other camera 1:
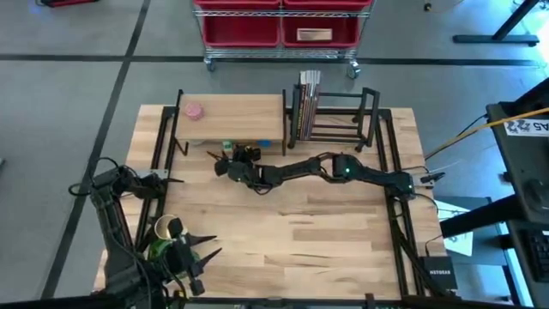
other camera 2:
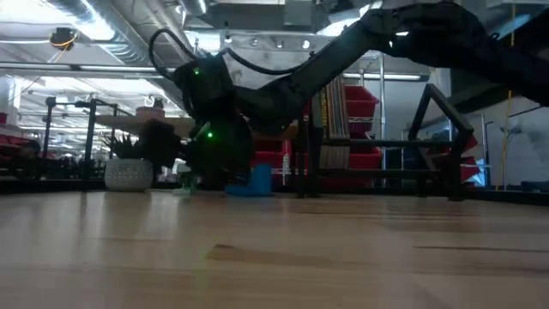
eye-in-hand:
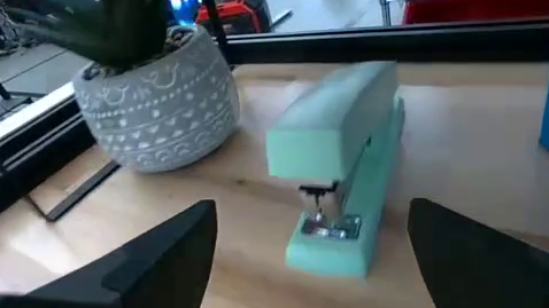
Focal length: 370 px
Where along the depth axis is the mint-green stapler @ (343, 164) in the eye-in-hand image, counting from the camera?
Approximately 0.125 m.
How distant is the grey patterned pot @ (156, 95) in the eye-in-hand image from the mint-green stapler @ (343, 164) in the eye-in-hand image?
Approximately 0.122 m.
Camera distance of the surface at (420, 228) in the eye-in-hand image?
Approximately 0.098 m.
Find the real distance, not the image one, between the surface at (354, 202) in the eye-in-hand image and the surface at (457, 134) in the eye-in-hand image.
Approximately 0.079 m.
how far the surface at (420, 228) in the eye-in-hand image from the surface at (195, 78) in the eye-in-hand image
Approximately 0.154 m.
